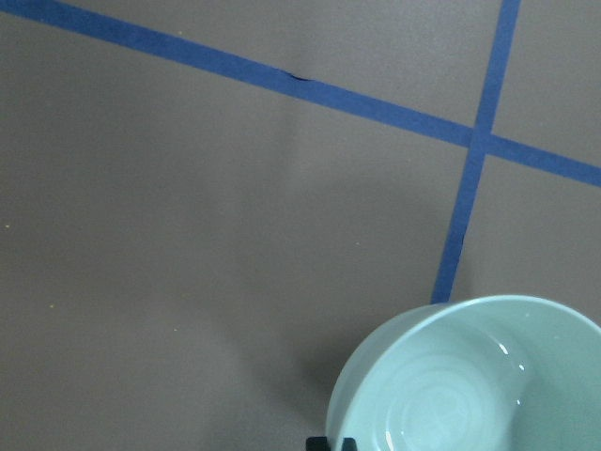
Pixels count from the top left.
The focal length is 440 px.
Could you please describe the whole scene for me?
A plain grey surface is seen from above, with two straight blue lines crossing near the upper right. A pale, round, open container with a smooth rim sits at the lower right and runs out of the frame. A small dark object, possibly the tip of a gripper, shows at the bottom edge.
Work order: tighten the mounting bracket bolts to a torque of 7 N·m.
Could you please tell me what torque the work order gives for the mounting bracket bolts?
The work order gives a torque of 7 N·m.
Estimate how far from the lens the bowl at (469, 386) is. (in meters)
0.203
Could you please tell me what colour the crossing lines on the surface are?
The crossing lines are blue.
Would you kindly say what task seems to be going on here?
The robot may be reaching for or handling a pale, round container, though a single photo doesn't make the exact task certain.
